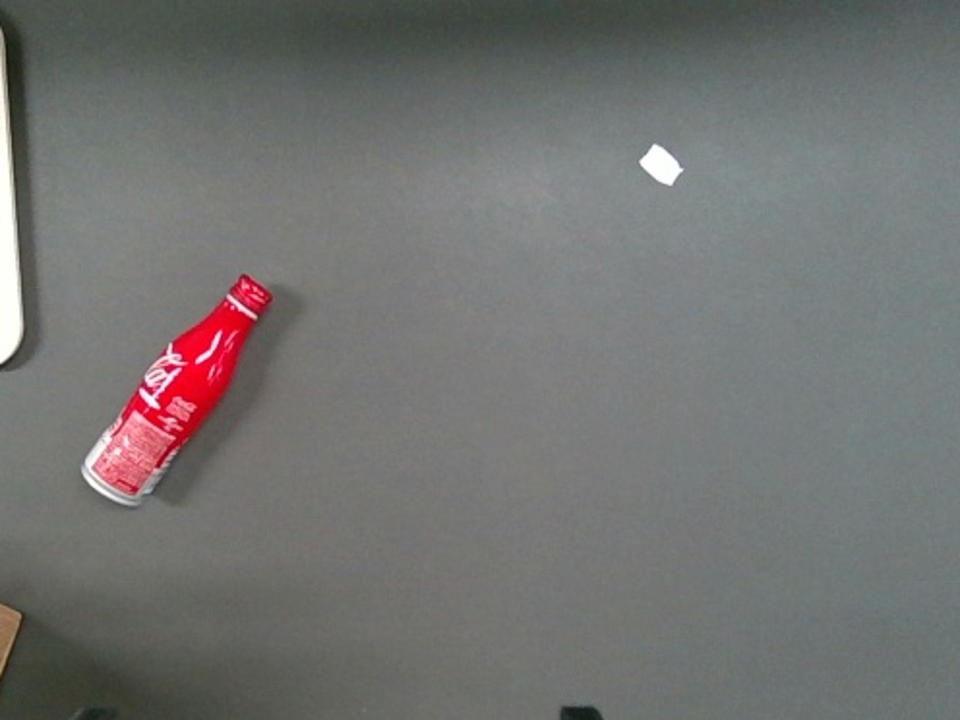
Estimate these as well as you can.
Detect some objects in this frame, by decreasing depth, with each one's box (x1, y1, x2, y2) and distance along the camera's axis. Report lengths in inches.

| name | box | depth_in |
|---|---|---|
| small white paper piece | [641, 145, 683, 186] | 21.3 |
| red bottle | [81, 275, 271, 507] | 20.8 |

